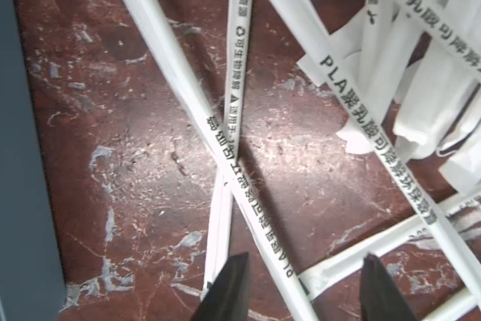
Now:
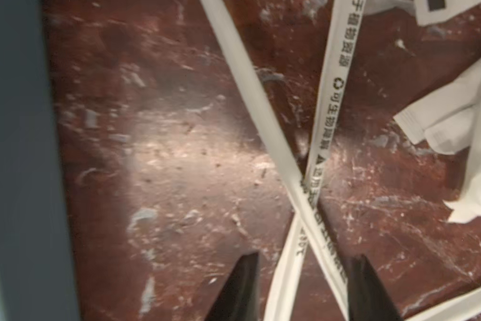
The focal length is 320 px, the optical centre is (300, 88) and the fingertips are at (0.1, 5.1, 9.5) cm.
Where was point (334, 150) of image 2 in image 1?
[251, 94]
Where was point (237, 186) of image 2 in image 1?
[174, 126]
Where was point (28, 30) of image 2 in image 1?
[0, 0]
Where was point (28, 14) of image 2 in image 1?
out of view
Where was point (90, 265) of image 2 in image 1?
[62, 196]
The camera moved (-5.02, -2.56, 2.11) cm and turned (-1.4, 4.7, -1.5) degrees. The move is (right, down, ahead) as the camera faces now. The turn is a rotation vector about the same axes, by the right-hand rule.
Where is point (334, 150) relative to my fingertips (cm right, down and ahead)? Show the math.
Same point in image 1: (251, 94)
Lens distortion: small
Without the rotation = (251, 94) rotated by (1.4, -4.7, 1.5) degrees = (224, 85)
Parallax in x = 224 − 334 = -110 px
Pixels from centre = 224 − 300 = -76 px
Depth = (focal length × move right − pixels from centre × move ahead) / parallax = (320 × (-5.02) − (-76) × 2.11) / (-110) = (-1606.4 − (-160.36)) / (-110) = -1446.04 / (-110) = 13.1 cm
Right of the camera ≈ 1.4 cm
Down from the camera ≈ 2.4 cm
Offset = (right, down, depth) − fingertips = (1.4, 2.4, 13.1) − (0.1, 5.1, 9.5) = (1.3, -2.7, 3.6) cm
If I closed now, would that point be between the fingertips? no
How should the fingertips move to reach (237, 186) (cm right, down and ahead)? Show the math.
Same point in image 1: (174, 126)
Lens distortion: small
Without the rotation = (174, 126) rotated by (1.4, -4.7, 1.5) degrees = (142, 116)
Parallax in x = 142 − 237 = -95 px
Pixels from centre = 142 − 300 = -158 px
Depth = (focal length × move right − pixels from centre × move ahead) / parallax = (320 × (-5.02) − (-158) × 2.11) / (-95) = (-1606.4 − (-333.38)) / (-95) = -1273.02 / (-95) = 13.4 cm
Right of the camera ≈ -2.7 cm
Down from the camera ≈ 3.8 cm
Offset = (right, down, depth) − fingertips = (-2.7, 3.8, 13.4) − (0.1, 5.1, 9.5) = (-2.8, -1.3, 3.9) cm
If I closed now, would that point be between the fingertips? no
